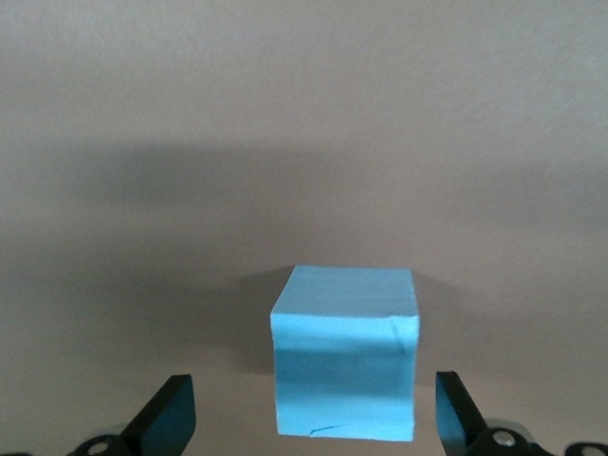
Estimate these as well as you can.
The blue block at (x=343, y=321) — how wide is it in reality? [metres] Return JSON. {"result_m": 0.055}
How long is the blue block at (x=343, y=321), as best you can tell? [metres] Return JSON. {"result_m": 0.079}
